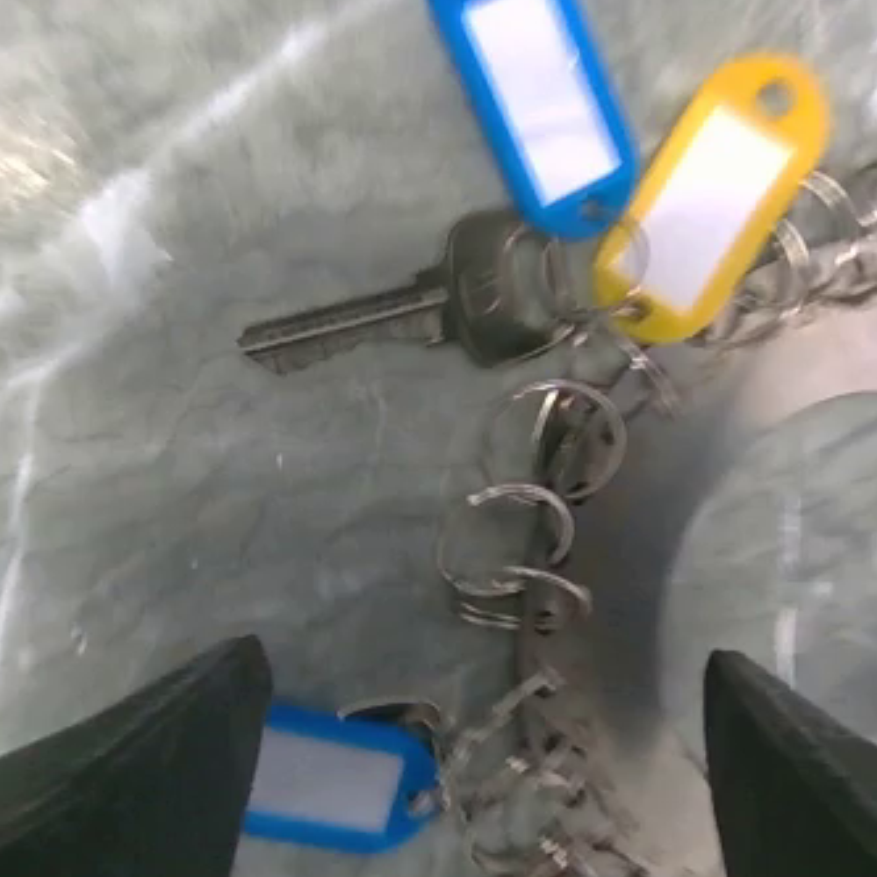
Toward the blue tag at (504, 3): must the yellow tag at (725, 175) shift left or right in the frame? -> Left.
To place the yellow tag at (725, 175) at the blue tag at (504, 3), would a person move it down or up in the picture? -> Up.
